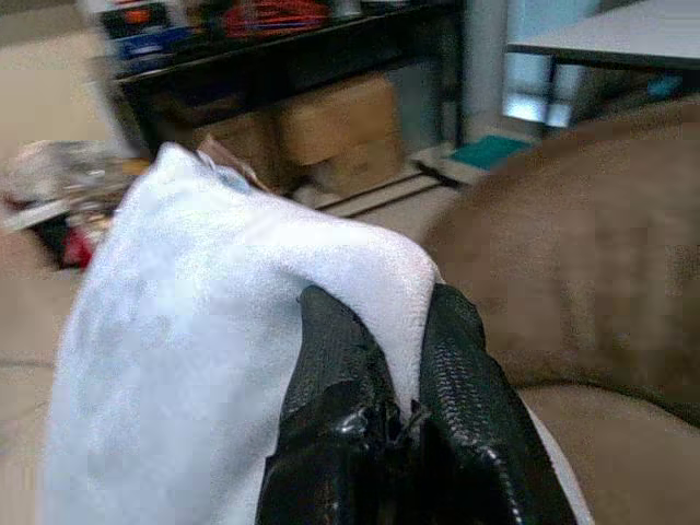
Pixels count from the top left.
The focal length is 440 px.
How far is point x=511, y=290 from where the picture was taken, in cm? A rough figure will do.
54
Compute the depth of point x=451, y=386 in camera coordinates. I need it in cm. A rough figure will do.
6
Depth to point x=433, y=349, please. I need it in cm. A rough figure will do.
7
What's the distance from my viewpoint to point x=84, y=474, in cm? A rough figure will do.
15
